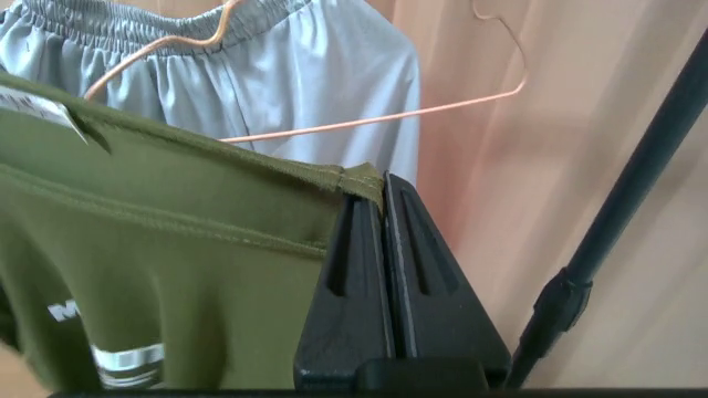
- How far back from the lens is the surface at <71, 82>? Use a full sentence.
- The surface at <71, 82> sits 12.7 in from the camera.
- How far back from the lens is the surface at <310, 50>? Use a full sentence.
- The surface at <310, 50> sits 14.3 in from the camera.
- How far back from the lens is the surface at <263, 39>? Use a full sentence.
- The surface at <263, 39> sits 14.4 in from the camera.
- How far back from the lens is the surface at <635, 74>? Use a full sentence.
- The surface at <635, 74> sits 16.7 in from the camera.
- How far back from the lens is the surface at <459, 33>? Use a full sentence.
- The surface at <459, 33> sits 19.7 in from the camera.
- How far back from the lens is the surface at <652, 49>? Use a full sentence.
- The surface at <652, 49> sits 16.0 in from the camera.
